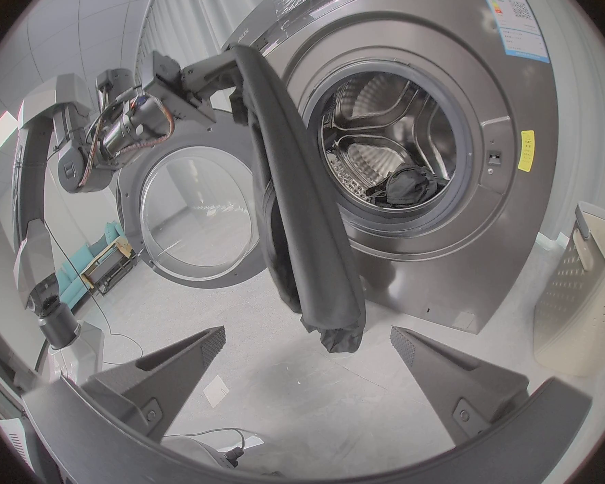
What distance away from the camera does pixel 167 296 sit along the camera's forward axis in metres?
0.98

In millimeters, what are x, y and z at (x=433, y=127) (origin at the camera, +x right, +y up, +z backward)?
(359, 314, -364)

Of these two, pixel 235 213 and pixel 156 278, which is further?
pixel 156 278

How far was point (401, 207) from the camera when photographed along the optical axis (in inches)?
15.17

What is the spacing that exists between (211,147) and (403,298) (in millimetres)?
601

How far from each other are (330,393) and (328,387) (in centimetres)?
1.8

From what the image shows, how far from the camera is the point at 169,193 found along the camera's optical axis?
0.33 m

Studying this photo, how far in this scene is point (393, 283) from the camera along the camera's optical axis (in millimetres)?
430

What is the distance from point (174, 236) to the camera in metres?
0.38

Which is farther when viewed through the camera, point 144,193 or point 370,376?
point 370,376

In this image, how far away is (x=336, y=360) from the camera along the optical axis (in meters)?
0.46

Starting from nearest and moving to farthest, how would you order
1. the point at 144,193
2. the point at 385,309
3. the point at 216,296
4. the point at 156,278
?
the point at 144,193, the point at 385,309, the point at 216,296, the point at 156,278

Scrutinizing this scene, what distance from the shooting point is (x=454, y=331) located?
1.242 feet

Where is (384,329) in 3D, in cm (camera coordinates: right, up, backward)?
(24.8, -26.8, -47.9)

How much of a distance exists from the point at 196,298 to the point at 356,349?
0.86 m

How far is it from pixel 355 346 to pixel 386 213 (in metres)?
0.38

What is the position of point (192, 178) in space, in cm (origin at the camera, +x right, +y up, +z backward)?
(-23.9, 13.8, -33.7)

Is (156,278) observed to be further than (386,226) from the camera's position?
Yes

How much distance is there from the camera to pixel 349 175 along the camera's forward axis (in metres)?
0.48

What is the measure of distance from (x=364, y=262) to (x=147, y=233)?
56.3 cm

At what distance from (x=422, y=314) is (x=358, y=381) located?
0.26 metres

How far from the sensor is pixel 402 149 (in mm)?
460

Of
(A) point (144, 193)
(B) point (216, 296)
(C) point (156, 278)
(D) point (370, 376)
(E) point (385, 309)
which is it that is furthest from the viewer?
(C) point (156, 278)
